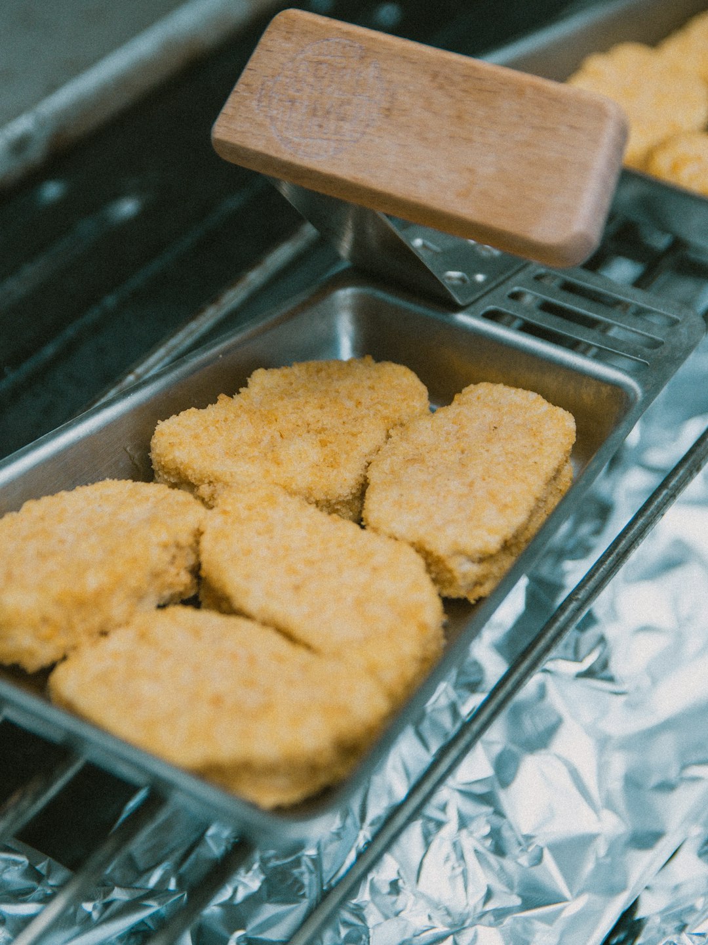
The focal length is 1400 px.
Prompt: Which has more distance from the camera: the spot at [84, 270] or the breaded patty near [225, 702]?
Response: the spot at [84, 270]

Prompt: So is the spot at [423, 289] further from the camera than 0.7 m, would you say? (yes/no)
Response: no

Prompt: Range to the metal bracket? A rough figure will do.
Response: 0.36 m

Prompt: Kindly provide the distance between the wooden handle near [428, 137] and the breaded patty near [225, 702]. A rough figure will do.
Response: 0.13 m

